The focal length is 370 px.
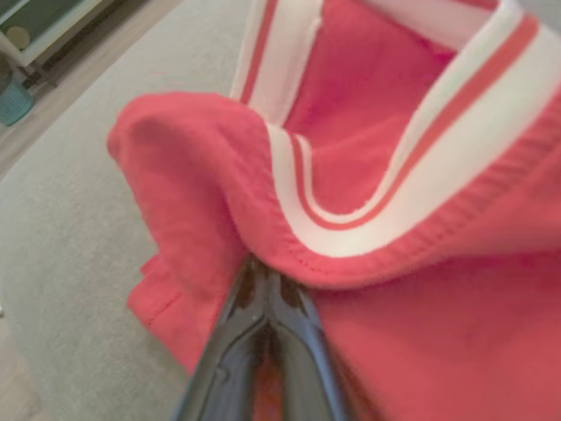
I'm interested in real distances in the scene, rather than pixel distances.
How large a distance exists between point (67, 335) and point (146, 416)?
7.9 centimetres

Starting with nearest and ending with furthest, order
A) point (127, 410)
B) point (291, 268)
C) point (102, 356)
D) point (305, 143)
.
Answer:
point (291, 268), point (305, 143), point (127, 410), point (102, 356)

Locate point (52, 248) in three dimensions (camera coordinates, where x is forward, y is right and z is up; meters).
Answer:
(0.239, -0.151, -0.025)

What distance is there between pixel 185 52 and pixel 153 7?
1.865m

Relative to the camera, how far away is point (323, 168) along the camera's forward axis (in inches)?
4.57

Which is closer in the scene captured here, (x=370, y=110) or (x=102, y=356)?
(x=370, y=110)

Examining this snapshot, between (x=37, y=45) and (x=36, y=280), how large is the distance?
1.971 metres

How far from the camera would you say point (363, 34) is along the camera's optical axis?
123 mm

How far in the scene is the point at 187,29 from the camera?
1.132ft

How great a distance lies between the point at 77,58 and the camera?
1893 mm

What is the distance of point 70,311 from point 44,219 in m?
0.099

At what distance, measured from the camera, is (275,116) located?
0.129m

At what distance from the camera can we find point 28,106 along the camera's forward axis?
1756 millimetres

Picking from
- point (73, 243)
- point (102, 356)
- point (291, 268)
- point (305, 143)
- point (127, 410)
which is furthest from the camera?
point (73, 243)

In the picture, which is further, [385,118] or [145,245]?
[145,245]

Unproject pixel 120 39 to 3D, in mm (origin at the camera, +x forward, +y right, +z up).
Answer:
(1794, -769, 821)

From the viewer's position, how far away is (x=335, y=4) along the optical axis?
0.121 m

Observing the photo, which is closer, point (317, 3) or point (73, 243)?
point (317, 3)

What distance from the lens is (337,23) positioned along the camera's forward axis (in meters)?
0.121

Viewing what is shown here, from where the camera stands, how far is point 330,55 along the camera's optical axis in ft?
0.406

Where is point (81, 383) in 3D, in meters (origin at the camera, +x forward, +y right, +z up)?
(0.169, -0.095, -0.083)

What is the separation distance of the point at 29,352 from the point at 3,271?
92 millimetres

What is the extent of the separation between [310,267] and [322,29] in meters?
0.079
